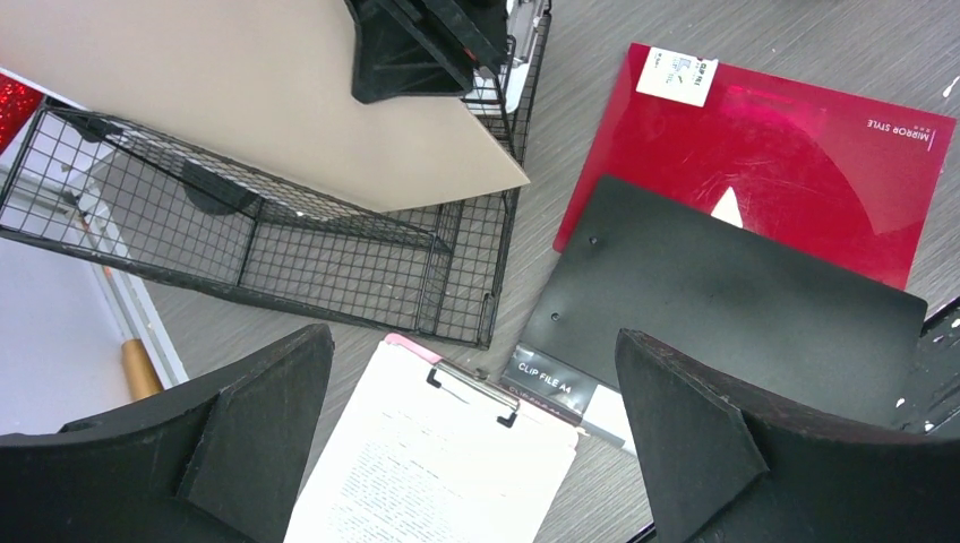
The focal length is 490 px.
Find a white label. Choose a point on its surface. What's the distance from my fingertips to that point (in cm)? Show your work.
Where the fingertips would meet: at (469, 333), depth ≈ 14.9 cm
White label: at (678, 74), depth ≈ 52.0 cm
Forward = object depth − fingertip depth = 52.0 − 14.9 = 37.1 cm
Right of the fingertips ≈ 21.6 cm
Down from the fingertips ≈ -23.1 cm
Straight-line distance = √(forward² + right² + down²) = √(37.1² + 21.6² + (-23.1)²) = 48.8 cm
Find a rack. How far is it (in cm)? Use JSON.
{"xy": [171, 214], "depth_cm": 59.1}
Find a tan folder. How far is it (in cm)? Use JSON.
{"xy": [221, 70], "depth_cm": 27.8}
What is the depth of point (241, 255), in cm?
56.6
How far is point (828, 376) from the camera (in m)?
0.43
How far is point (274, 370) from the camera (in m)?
0.11
